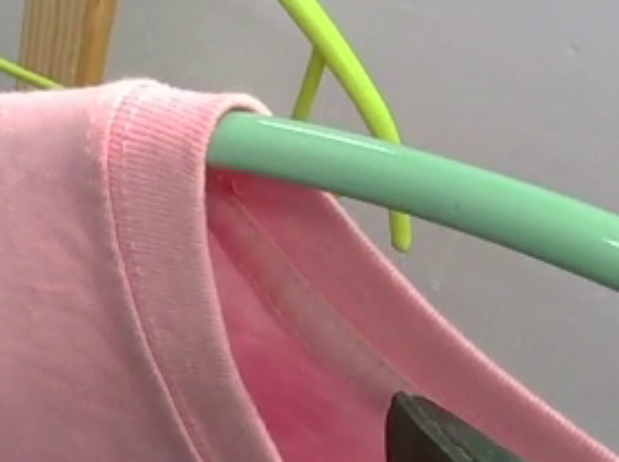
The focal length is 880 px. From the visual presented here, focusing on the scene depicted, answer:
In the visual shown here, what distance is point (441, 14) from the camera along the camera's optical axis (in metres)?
0.50

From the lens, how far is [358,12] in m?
0.53

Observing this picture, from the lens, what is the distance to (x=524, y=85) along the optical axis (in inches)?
19.60

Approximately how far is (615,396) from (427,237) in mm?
147

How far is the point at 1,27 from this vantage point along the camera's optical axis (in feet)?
2.21

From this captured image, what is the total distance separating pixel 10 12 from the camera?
2.169 ft

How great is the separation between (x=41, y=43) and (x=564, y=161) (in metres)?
0.28

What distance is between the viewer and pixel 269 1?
1.808 ft

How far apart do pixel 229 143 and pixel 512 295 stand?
1.440 feet

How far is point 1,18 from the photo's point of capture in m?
0.67

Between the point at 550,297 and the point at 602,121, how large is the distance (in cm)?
11.2

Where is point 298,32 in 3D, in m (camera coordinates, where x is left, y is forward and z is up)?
(0.009, 0.550, 0.120)

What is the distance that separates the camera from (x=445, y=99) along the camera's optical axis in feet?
1.71

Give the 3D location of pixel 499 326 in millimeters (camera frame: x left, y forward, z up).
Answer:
(-117, 566, -61)

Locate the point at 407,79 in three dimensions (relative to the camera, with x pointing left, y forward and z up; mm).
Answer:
(-55, 528, 87)

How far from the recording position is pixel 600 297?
1.726ft
